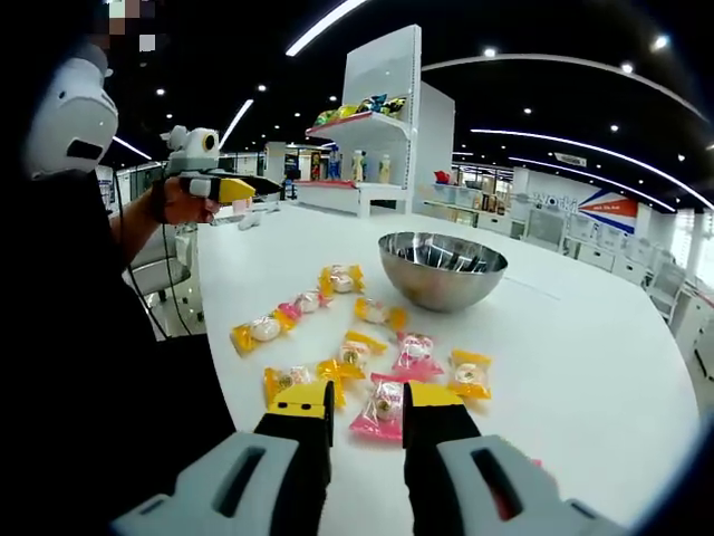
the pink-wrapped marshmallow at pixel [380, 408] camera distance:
6 in.
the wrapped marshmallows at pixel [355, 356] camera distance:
9 in.
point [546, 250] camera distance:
32 in.
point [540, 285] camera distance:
18 in.
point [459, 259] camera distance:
15 in.
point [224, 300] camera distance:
13 in.
